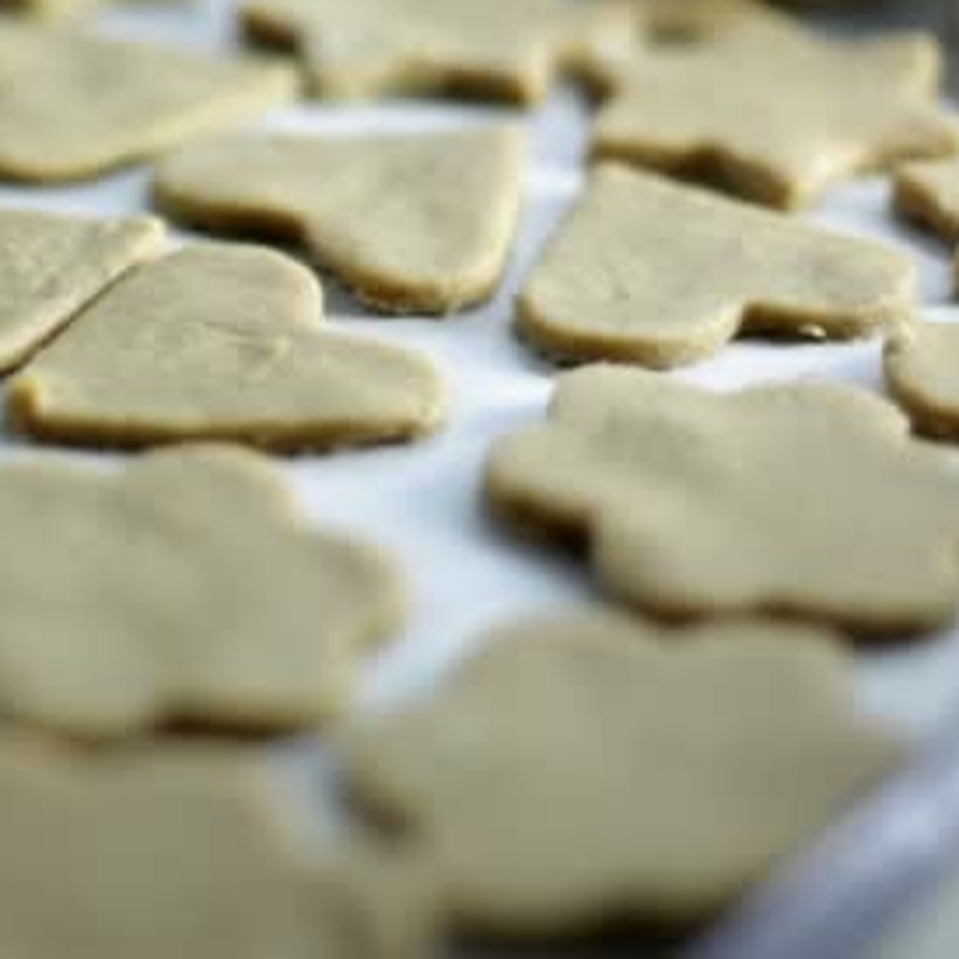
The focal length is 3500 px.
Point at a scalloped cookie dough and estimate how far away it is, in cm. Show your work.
Location: (617, 803)
Opposite edges: (358, 803), (897, 740)
Size in pixels = √((897 - 358)² + (803 - 740)²) = 543 px
True size ≈ 5.6 cm
Depth = focal length · true size / size in pixels = 3500 · 5.6 / 543 = 36.1 cm
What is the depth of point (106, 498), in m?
0.407
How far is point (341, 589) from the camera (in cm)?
39.1
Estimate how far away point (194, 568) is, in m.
0.395
